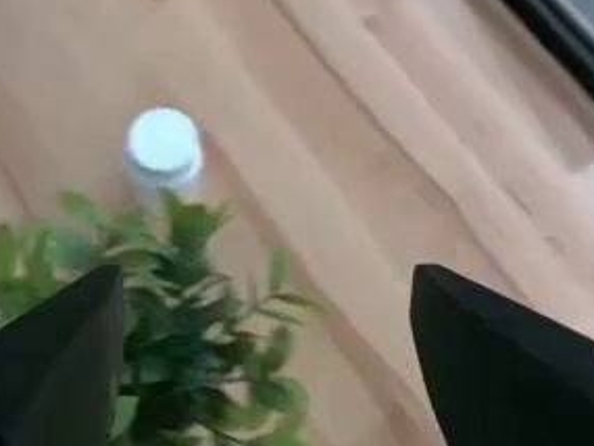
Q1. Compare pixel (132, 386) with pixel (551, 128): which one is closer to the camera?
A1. pixel (132, 386)

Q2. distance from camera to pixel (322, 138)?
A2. 0.434 meters

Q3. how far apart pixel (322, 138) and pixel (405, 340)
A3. 0.133 meters

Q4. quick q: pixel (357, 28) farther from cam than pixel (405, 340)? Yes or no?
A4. yes

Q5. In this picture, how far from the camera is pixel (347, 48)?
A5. 0.458 meters

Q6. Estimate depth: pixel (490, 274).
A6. 0.424 meters

